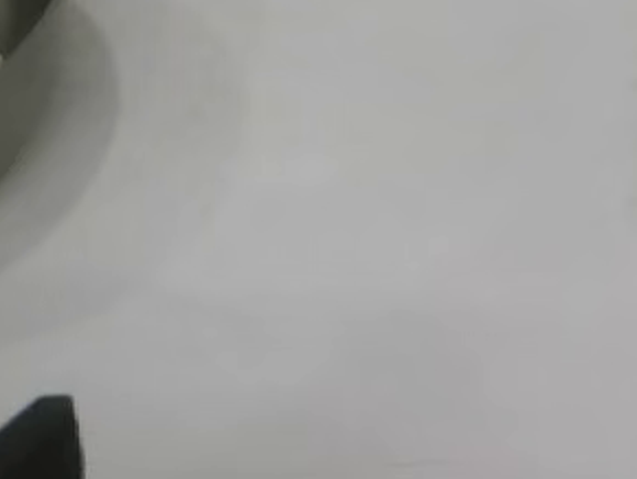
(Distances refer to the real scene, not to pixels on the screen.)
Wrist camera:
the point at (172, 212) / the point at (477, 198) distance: 11.6 cm
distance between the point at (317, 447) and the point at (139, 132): 15.8 cm
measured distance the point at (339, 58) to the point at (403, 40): 3.0 cm
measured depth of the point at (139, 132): 45.4 cm
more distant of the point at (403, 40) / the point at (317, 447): The point at (403, 40)
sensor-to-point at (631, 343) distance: 38.5 cm
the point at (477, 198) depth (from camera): 42.7 cm
